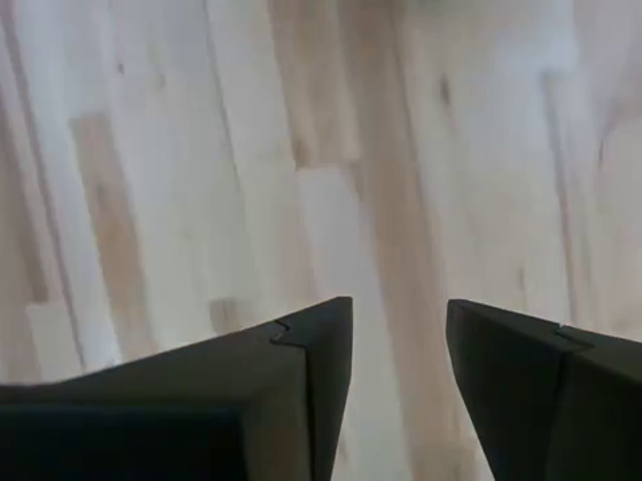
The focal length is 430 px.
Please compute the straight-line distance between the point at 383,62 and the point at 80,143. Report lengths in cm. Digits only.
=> 24
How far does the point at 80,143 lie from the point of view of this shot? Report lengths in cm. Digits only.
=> 35
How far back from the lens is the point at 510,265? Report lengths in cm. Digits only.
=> 25
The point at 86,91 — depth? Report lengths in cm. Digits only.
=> 34
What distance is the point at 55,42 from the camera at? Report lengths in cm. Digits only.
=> 35
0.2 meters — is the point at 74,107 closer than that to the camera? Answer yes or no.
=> no
